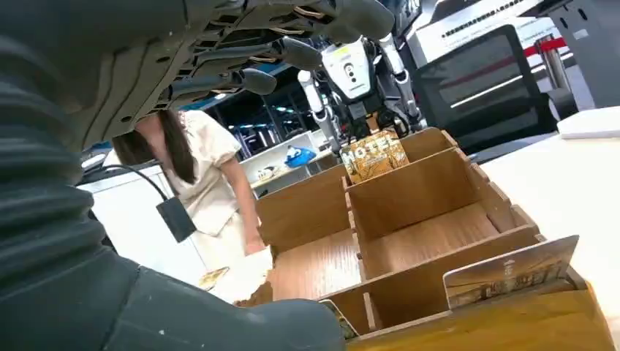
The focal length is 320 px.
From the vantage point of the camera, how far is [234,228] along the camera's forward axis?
77.1 cm

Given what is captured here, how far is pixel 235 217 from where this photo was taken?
78.1 cm

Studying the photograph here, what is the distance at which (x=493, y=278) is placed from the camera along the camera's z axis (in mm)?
135

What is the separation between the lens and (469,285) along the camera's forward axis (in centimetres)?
13.8

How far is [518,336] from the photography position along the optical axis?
0.146 m
